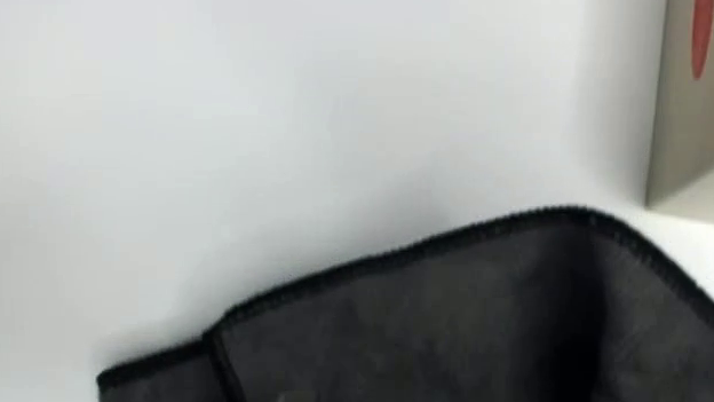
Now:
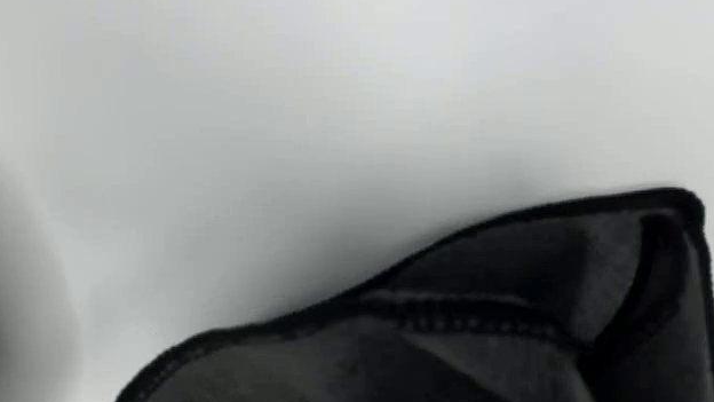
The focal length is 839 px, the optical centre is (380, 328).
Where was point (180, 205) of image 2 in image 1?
[31, 244]
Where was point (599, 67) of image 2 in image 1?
out of view
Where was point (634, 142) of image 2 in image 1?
[426, 49]
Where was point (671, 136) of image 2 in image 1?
[456, 34]
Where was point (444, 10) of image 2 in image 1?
out of view
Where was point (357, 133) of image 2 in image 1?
[174, 122]
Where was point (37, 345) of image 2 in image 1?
out of view
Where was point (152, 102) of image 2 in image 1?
out of view
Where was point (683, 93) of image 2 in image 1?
out of view
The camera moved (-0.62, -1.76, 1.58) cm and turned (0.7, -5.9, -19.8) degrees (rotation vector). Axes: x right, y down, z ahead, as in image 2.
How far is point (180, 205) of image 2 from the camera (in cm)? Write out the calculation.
Same point in image 1: (31, 244)
Lens distortion: small
Without the rotation = (31, 244) rotated by (-0.7, 5.9, 19.8) degrees = (172, 162)
Parallax in y = 162 - 205 = -43 px
Pixels from centre = 162 - 328 = -166 px
Depth = (focal length * move down - pixels from centre * move ahead) / parallax = (839 * (-1.76) - (-166) * 1.58) / (-43) = (-1476.64 - (-262.28)) / (-43) = -1214.36 / (-43) = 28.2 cm
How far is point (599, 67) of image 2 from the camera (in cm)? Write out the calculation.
Same point in image 1: out of view, so can't triangulate
Estimated depth ~ 28.7 cm
